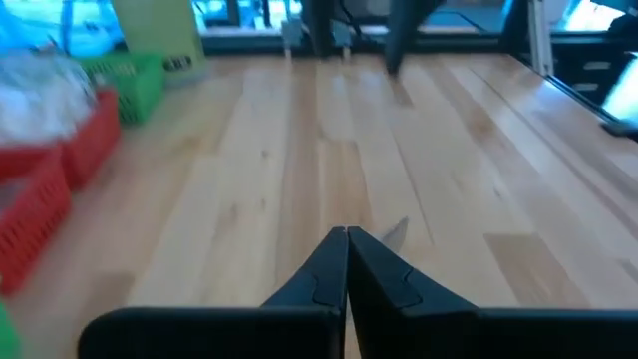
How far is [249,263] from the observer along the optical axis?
0.24 metres

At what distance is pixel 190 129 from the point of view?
395 mm

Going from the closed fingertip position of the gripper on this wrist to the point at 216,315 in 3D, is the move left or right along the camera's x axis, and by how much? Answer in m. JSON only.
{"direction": "left", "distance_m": 0.021}

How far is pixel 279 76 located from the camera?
0.52 meters

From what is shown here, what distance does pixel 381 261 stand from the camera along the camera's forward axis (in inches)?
3.06

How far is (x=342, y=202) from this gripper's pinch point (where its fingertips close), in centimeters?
18.3

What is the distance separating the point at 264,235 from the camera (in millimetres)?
263

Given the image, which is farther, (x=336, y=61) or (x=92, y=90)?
(x=336, y=61)

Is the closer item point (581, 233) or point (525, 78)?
point (581, 233)

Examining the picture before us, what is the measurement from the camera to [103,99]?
0.34 m

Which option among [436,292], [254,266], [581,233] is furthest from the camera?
[581,233]

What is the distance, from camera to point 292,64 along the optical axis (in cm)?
56.6

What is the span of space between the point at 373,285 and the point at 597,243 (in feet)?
0.91

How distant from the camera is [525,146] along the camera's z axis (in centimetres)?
36.2

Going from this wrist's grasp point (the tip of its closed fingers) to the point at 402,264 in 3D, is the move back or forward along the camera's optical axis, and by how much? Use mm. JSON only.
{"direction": "back", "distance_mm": 33}

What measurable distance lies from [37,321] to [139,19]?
1.244 ft

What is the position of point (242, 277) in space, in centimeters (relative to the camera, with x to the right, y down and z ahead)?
(-5.6, 6.8, 23.2)

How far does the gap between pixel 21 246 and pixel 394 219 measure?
274 millimetres

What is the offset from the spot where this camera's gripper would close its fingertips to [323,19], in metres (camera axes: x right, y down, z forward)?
(-0.009, -0.099, 0.048)

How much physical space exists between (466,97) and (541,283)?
1.015ft

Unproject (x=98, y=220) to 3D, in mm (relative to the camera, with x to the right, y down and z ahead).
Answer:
(-192, 33, 275)

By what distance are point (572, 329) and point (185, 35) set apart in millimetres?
530

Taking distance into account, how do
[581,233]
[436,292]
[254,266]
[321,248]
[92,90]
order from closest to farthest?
[436,292] → [321,248] → [254,266] → [581,233] → [92,90]

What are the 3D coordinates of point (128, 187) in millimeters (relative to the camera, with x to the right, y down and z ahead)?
(-186, 5, 309)

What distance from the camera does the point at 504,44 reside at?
1.958ft

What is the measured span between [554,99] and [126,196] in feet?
1.81

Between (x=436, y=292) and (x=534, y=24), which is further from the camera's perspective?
(x=534, y=24)
